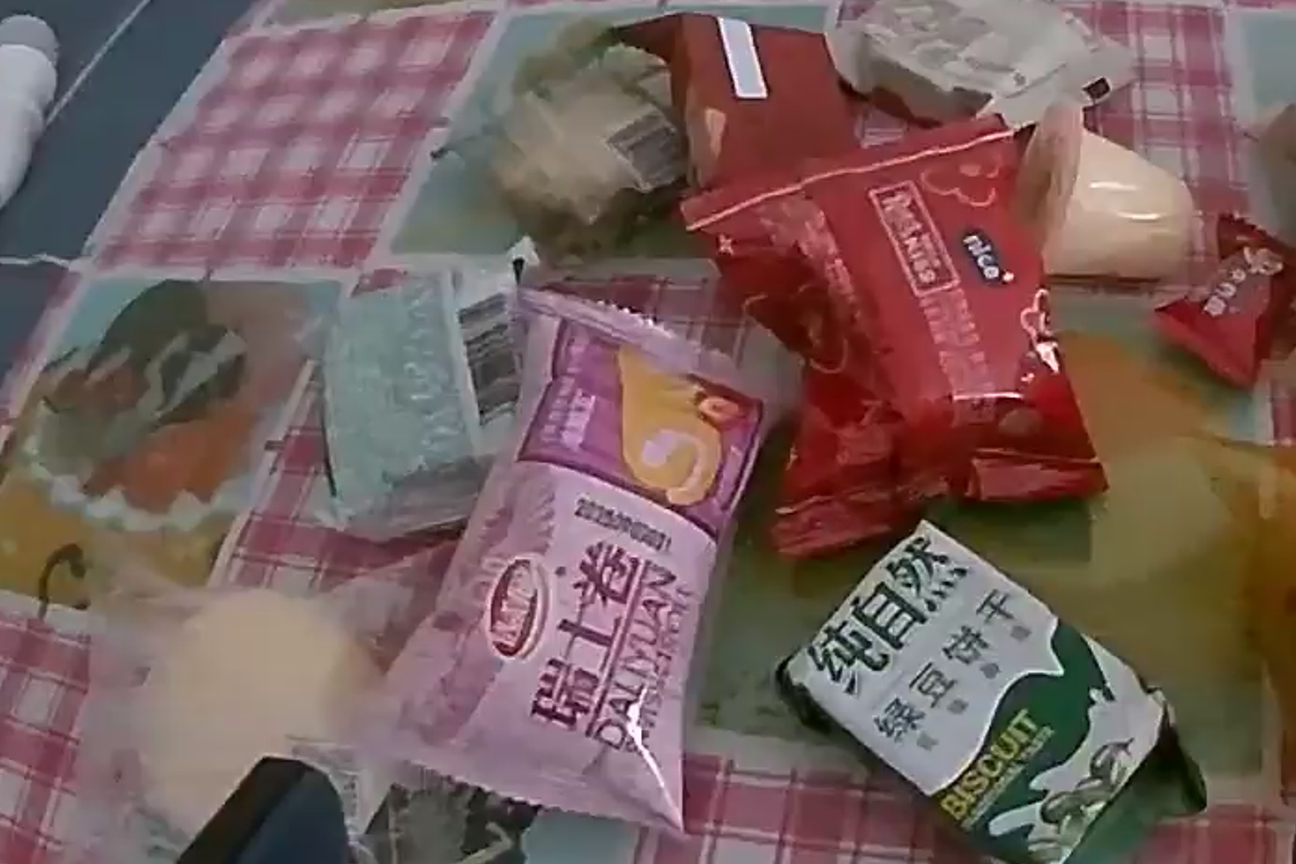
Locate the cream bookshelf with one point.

Not in frame

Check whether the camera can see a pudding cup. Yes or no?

Yes

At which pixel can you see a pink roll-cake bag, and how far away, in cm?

588,576, 20.6 cm

